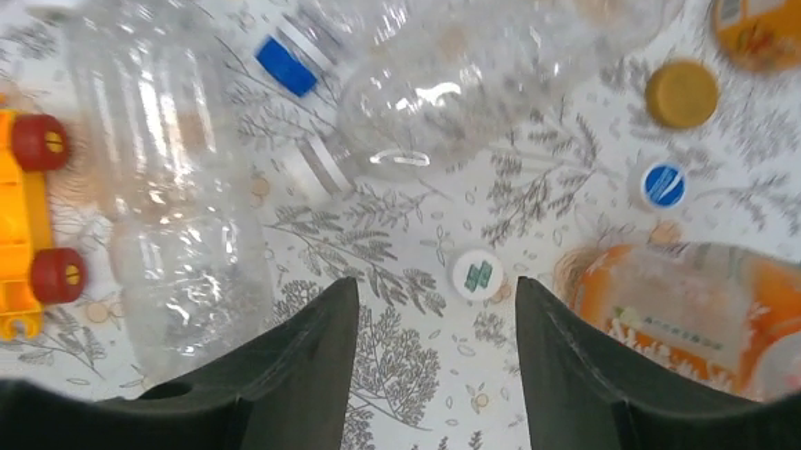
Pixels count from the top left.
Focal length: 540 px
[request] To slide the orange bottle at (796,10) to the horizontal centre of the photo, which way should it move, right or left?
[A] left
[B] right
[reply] A
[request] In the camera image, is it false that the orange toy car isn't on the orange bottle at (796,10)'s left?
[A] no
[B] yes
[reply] B
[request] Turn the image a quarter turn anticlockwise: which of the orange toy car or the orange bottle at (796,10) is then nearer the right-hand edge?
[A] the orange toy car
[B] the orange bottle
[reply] A
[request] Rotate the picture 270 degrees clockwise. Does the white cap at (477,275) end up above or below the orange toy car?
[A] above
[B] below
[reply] A
